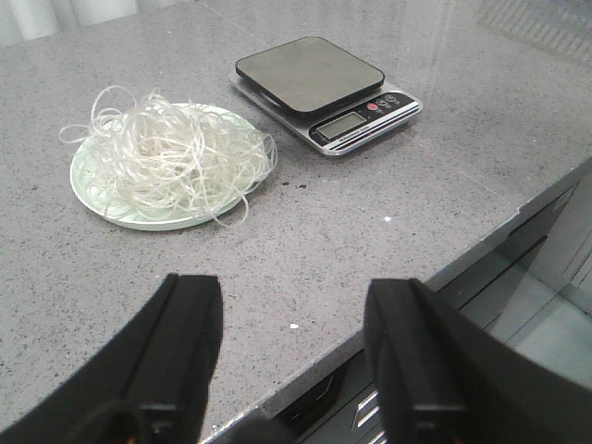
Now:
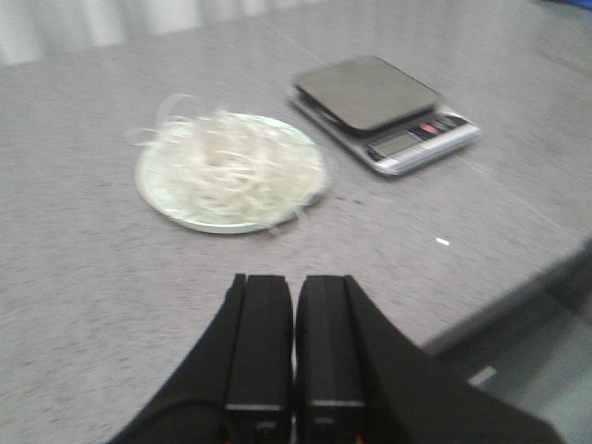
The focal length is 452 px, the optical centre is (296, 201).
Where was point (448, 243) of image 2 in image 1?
[392, 220]
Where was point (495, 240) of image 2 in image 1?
[439, 215]
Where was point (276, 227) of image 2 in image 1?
[217, 218]
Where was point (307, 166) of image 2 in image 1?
[248, 152]
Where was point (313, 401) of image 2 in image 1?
moved
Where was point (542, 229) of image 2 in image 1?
[485, 201]
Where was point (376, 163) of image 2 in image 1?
[321, 145]
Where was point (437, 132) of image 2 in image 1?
[381, 111]
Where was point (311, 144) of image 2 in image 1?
[253, 130]
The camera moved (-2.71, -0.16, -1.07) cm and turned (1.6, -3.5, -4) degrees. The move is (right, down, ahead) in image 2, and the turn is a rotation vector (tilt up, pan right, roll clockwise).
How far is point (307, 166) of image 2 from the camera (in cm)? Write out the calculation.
In image 1: (248, 152)
Lens distortion: small
Without the rotation = (248, 152) rotated by (-1.6, 3.5, 4) degrees = (279, 163)
Shift in x = 279 - 307 = -28 px
Pixels from centre = 279 - 296 = -17 px
Depth = (focal length * move right - pixels from centre * move ahead) / shift = (452 * (-2.71) - (-17) * (-1.07)) / (-28) = (-1224.92 - 18.19) / (-28) = -1243.11 / (-28) = 44.4 cm
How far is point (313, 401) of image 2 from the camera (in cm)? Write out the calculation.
In image 1: it moved, so can't triangulate
Estimated depth ≈ 7.5 cm
